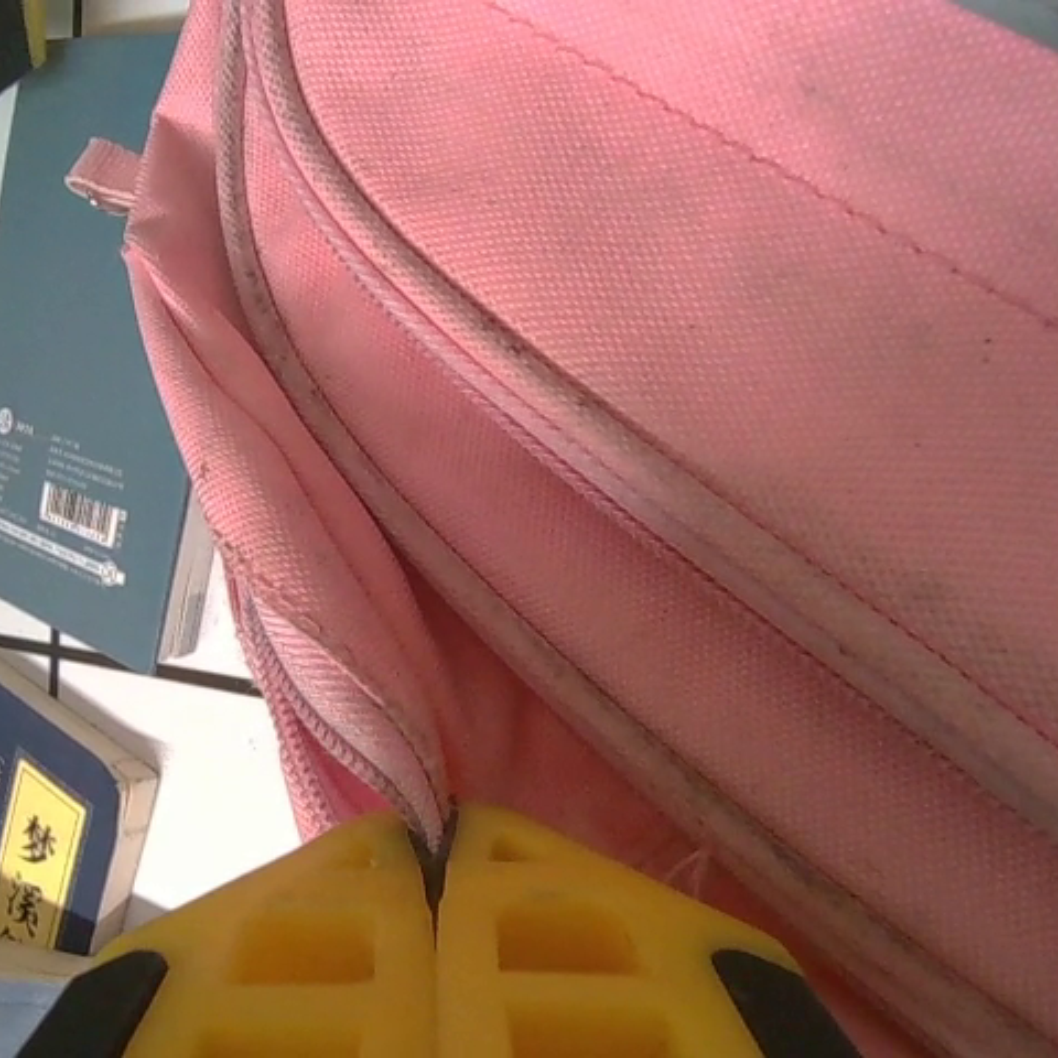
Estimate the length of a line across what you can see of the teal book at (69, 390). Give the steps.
True size ≈ 15.3 cm
Endpoints: (49, 64), (86, 645)
Size in the image = √((86 - 49)² + (645 - 64)²) = 582 px
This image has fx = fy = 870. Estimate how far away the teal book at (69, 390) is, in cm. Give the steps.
Distance from the camera = focal length × true size / size in the image = 870 × 15.3 / 582 = 22.9 cm
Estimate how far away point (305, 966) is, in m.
0.072
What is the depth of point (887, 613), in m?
0.102
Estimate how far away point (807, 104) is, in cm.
11.0
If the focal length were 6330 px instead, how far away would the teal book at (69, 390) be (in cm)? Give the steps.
Distance from the camera = focal length × true size / size in the image = 6330 × 15.3 / 582 = 166.4 cm
